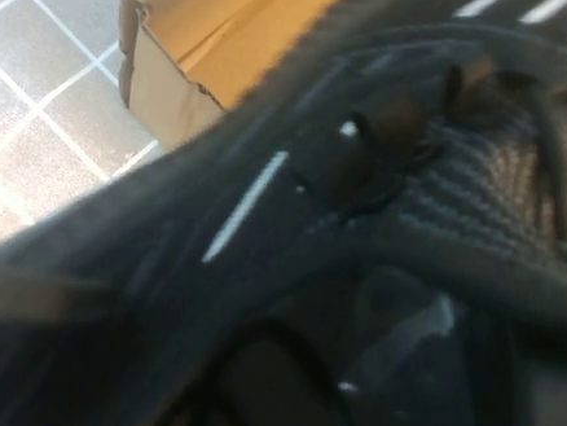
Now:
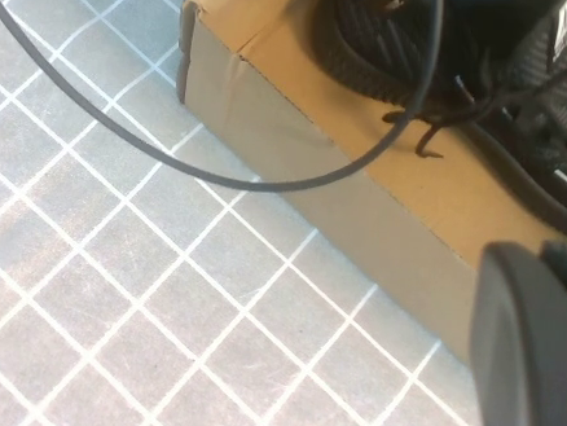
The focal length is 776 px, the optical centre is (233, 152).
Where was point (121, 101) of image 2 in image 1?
[48, 109]
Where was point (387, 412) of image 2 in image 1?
out of view
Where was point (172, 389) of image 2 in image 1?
out of view
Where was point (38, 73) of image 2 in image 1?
out of view
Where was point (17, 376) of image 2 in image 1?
out of view
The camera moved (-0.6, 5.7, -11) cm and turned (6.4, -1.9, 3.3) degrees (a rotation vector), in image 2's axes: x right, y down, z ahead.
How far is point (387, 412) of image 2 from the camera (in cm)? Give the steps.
In image 1: out of view, so can't triangulate
Depth ≈ 44.6 cm
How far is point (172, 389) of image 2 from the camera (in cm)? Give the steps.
In image 1: out of view, so can't triangulate
Depth ≈ 43.8 cm
